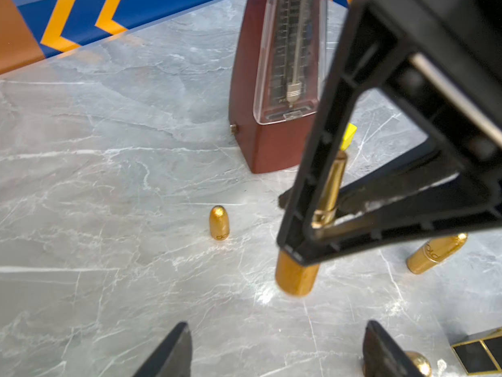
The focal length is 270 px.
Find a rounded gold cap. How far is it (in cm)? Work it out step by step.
Location: (296, 278)
Endpoints: (276, 268), (314, 283)
Span in the image = √((314 − 276)² + (283 − 268)²) = 41 px
Physical span ≈ 1.6 cm
Distance = focal length × physical span / span in the image = 270 × 1.6 / 41 = 10.5 cm
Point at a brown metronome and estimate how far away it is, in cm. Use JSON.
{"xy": [280, 53], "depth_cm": 24.4}
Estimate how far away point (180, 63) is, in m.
0.421
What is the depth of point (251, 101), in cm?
27.8
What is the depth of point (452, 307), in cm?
26.0
